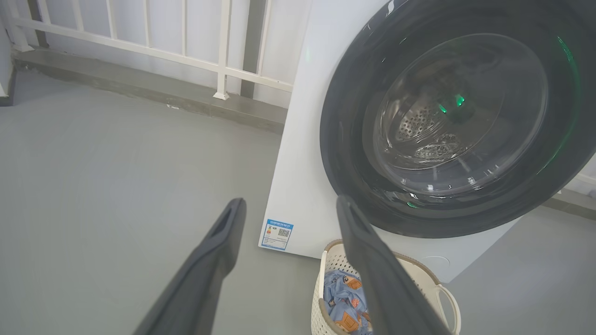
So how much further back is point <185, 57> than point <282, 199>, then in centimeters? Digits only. 55.9
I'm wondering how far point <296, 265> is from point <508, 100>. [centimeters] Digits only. 59.2
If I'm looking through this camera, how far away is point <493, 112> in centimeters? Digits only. 43.1
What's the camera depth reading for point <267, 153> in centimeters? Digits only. 104.2
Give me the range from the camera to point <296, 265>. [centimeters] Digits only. 61.9
